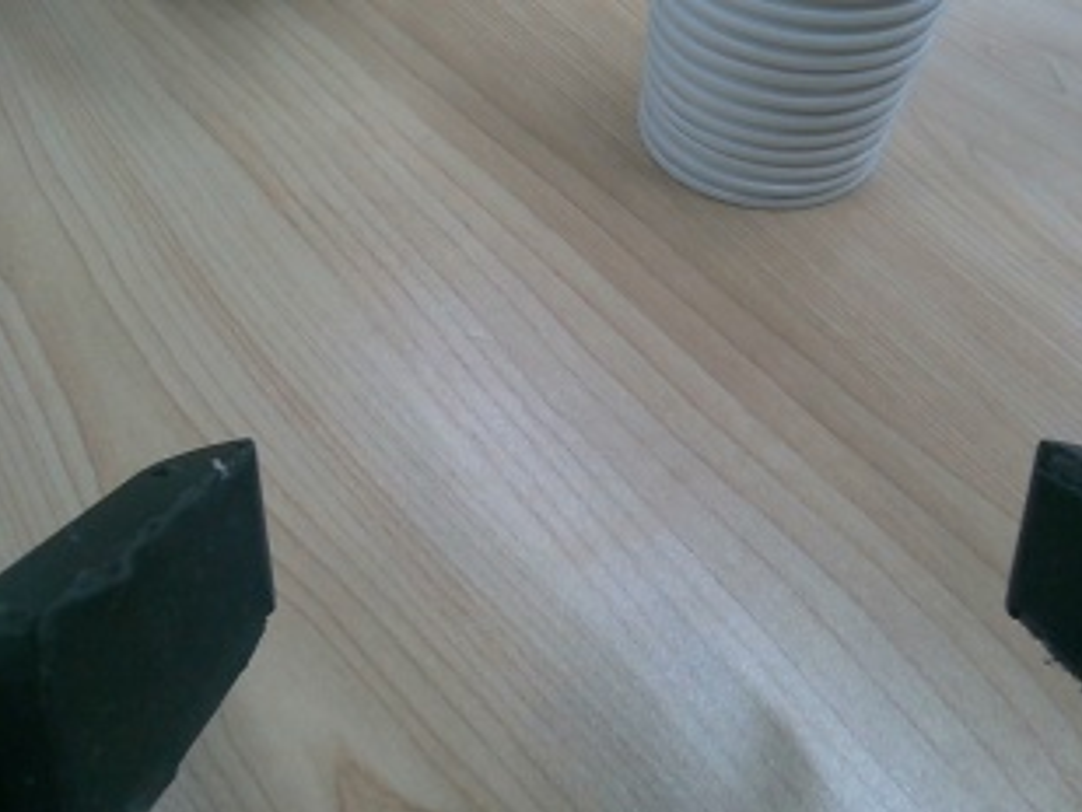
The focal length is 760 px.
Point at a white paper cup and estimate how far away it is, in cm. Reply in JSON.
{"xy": [779, 78], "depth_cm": 17.7}
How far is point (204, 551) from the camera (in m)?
0.075
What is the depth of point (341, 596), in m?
0.147
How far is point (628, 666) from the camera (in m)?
0.141
